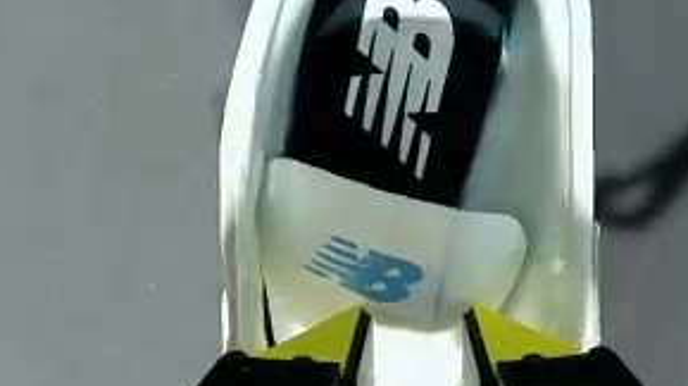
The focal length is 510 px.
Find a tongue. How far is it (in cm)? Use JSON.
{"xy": [346, 244], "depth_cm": 11.4}
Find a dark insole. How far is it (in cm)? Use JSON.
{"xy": [410, 20], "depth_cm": 14.8}
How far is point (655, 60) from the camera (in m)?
0.194
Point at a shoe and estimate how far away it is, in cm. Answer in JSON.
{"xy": [410, 113], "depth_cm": 15.3}
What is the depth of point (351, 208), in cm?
11.6
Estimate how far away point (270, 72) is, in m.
0.109
